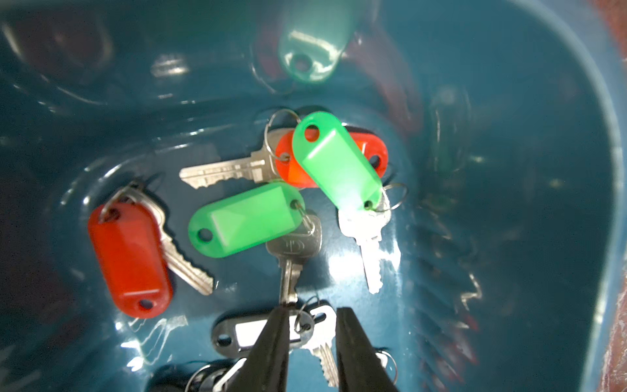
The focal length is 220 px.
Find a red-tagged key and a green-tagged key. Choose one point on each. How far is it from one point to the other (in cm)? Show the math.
Red-tagged key: pixel (125, 236), depth ≈ 8.3 cm
Green-tagged key: pixel (251, 218), depth ≈ 9.0 cm
Difference across the image ≈ 4.7 cm
Depth difference = 9.0 - 8.3 = 0.7 cm
Distance = √(difference across the image² + depth difference²) = √(4.7² + 0.7²) = 4.8 cm
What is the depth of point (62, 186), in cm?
7.5
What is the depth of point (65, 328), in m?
0.08
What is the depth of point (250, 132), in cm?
8.5
